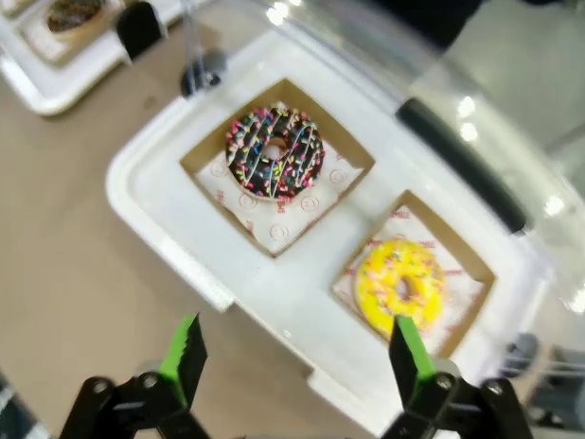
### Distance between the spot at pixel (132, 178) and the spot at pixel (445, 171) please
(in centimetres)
My estimate is 33.7 cm.

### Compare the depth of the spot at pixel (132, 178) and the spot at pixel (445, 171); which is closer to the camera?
The spot at pixel (132, 178) sits closer.

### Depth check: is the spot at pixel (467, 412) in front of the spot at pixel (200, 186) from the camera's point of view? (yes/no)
Yes.

